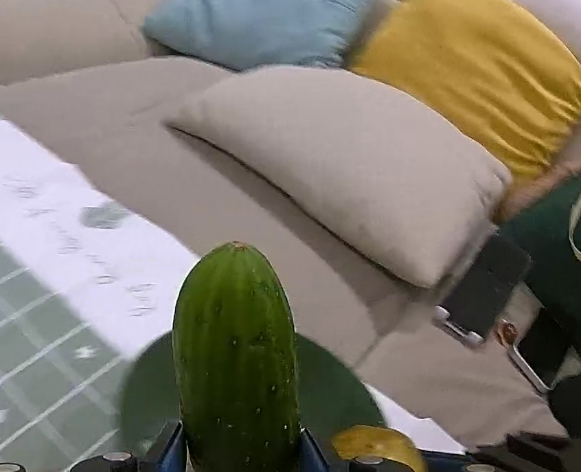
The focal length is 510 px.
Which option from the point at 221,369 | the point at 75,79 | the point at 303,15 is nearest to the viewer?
the point at 221,369

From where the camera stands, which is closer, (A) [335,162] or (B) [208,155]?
(A) [335,162]

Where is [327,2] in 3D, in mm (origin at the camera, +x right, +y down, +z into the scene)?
(80, -476, 964)

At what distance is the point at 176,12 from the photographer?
997 millimetres

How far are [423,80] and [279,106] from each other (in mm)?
351

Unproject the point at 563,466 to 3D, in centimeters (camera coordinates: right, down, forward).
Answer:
(12.8, 9.9, 19.4)

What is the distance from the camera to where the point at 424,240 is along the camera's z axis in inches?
22.76

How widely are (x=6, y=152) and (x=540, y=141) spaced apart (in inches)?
33.23

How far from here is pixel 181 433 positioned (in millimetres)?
129

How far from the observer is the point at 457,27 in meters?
0.88

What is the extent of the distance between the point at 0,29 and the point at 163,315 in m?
0.69

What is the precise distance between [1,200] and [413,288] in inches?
20.04

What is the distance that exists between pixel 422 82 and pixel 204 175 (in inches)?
18.95

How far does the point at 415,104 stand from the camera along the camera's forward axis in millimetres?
838

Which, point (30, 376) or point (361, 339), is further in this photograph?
point (361, 339)

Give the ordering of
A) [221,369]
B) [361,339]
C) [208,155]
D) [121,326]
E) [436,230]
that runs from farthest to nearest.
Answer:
[208,155], [436,230], [361,339], [121,326], [221,369]

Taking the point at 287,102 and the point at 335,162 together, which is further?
the point at 287,102

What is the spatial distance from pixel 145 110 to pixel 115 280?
37.2 cm

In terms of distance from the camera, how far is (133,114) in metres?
0.73

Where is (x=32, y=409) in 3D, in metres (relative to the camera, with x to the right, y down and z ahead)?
(-0.190, 0.124, 0.328)

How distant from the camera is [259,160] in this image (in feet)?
2.16

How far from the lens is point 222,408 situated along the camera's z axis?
11.8 centimetres

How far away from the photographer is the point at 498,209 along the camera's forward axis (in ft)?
2.80
